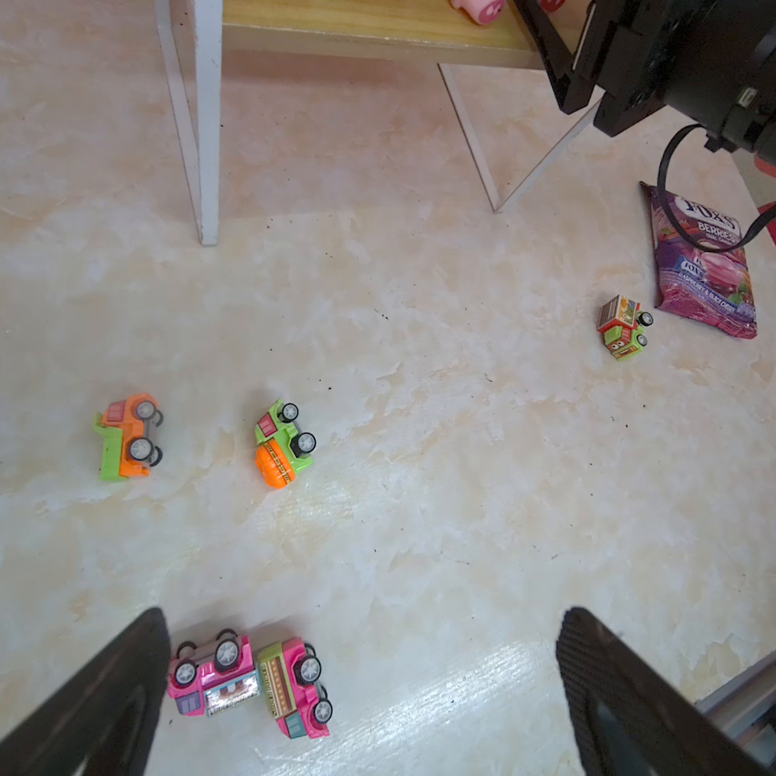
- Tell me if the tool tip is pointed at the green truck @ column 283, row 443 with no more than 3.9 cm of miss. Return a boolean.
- false
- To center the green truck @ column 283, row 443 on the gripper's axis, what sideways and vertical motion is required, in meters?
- 0.053 m left, 0.078 m down
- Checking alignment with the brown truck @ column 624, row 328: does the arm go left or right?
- right
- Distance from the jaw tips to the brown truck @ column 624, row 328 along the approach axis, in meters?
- 0.329 m
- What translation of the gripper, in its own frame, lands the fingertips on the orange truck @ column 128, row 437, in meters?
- 0.139 m left, 0.057 m down, 0.157 m forward
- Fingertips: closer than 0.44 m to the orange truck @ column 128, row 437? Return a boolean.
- true
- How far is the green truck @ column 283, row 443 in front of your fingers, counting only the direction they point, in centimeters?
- 18.0 cm
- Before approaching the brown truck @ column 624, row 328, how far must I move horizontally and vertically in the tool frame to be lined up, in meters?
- 0.252 m right, 0.059 m down
